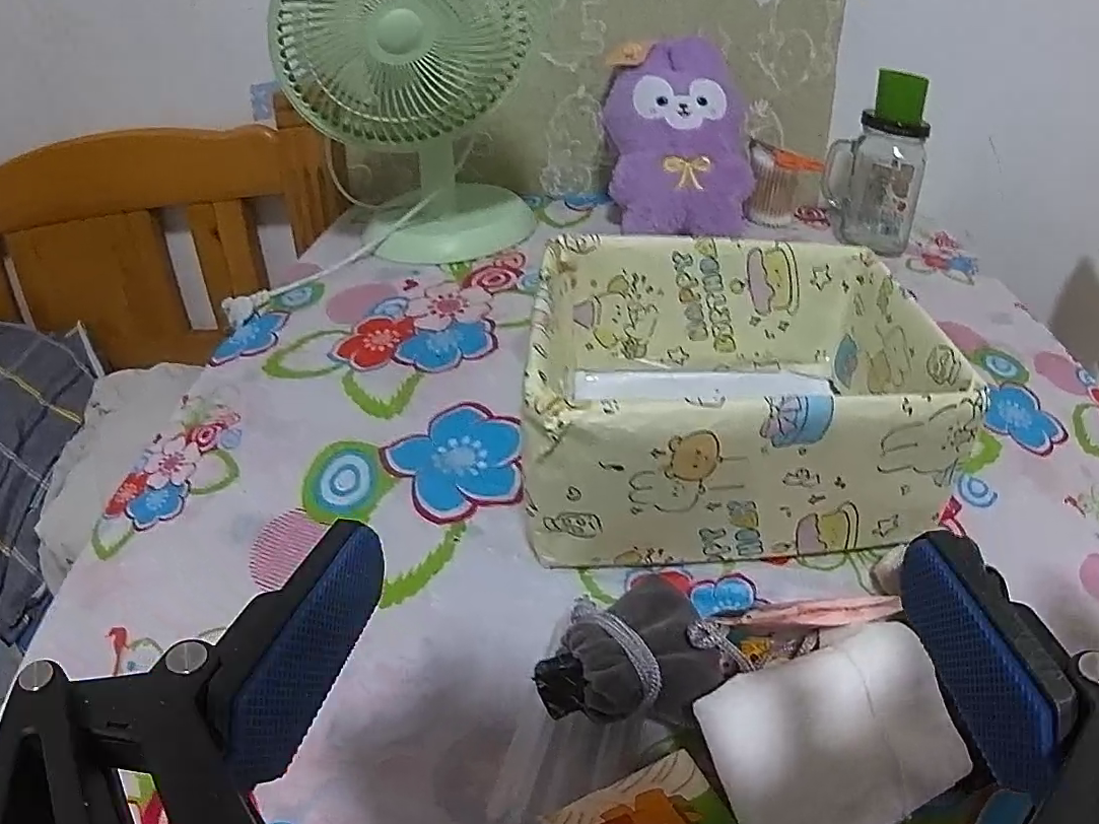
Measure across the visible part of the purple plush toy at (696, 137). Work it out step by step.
Real size ≈ 12.9 cm
Endpoints: (614, 146), (744, 133)
Apparent size = √((744 - 614)² + (146 - 133)²) = 131 px
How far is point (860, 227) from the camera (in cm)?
60.0
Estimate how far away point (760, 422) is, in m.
0.23
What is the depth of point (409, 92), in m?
0.42
